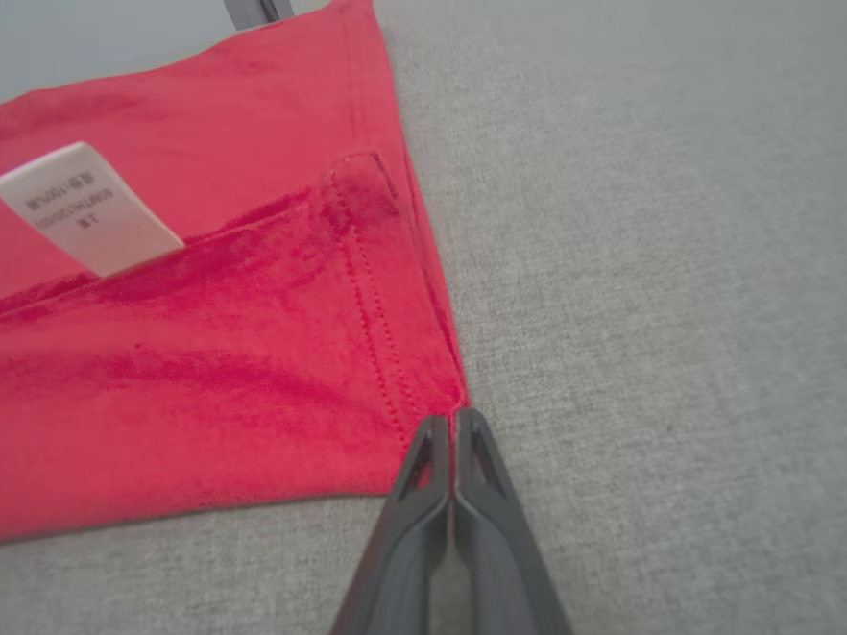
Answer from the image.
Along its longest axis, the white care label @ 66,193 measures 34 millimeters.
